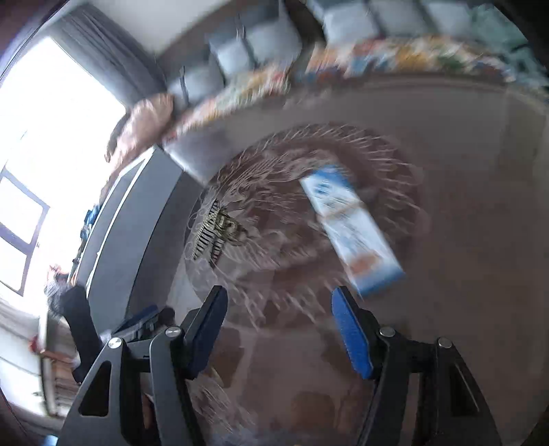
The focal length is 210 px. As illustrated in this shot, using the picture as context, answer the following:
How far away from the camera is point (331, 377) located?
0.459ft

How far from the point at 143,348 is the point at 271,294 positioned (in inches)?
5.73

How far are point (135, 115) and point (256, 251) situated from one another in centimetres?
161.9

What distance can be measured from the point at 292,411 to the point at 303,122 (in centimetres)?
38.2

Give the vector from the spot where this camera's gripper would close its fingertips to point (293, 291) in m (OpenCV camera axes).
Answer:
(0.013, 0.015, 0.063)

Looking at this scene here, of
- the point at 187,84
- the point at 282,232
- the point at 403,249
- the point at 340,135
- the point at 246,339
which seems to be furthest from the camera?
the point at 187,84

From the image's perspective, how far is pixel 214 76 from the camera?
41.07 inches

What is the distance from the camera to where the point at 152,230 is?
405 millimetres

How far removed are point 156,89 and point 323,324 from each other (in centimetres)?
208.3

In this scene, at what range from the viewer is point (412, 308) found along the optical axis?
135 mm

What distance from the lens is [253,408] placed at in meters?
0.151

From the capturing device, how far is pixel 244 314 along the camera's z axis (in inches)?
8.06

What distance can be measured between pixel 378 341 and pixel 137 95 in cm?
210.8

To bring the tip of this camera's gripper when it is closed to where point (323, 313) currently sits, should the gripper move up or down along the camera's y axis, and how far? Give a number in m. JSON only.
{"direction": "down", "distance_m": 0.030}

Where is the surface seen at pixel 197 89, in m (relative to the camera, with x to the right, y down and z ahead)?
(-0.536, -0.976, 1.084)

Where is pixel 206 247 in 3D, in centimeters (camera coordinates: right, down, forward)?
(-9.8, 1.6, 27.9)

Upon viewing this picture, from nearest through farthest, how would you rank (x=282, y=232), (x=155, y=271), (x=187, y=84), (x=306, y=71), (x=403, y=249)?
1. (x=403, y=249)
2. (x=282, y=232)
3. (x=155, y=271)
4. (x=306, y=71)
5. (x=187, y=84)

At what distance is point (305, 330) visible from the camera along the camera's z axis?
0.170 metres

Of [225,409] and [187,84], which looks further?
[187,84]

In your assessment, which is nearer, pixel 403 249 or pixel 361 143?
pixel 403 249

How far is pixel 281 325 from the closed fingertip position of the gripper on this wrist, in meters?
0.070

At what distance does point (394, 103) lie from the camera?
23.9 centimetres

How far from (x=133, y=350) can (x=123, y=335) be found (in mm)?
153

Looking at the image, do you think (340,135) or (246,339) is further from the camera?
(340,135)

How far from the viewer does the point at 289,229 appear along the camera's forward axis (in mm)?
226

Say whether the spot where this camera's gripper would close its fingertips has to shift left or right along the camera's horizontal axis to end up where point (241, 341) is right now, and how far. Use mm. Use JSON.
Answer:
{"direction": "left", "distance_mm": 38}

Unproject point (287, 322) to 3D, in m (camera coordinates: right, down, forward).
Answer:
(0.008, 0.079, 0.181)
